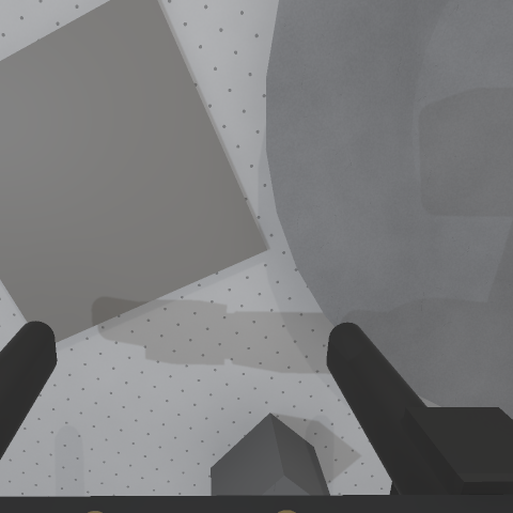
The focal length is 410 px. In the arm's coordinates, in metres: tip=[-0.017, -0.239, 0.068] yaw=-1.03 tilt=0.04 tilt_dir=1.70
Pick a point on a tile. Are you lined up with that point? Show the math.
Tile: pixel (89, 169)
Spot straight below the gripper: (195, 313)
Error right in the image ≈ -0.042 m
Error up in the image ≈ 0.062 m
Image right, in the arm's axes = (cos(yaw), sin(yaw)) = (cos(-1.03), sin(-1.03)) = (0.515, -0.857)
Image up, in the arm's axes = (-sin(yaw), cos(yaw)) = (0.857, 0.515)
Move = error right × image right + error up × image up = -0.042 × (0.515, -0.857) + 0.062 × (0.857, 0.515) = (0.032, 0.068) m
New position = tip + move = (-0.017, -0.239) + (0.032, 0.068) = (0.015, -0.171) m
Distance to move = √(0.032² + 0.068²) = 0.075 m
Lined up (within 0.02 m)? 0.075 ≥ 0.02, so no
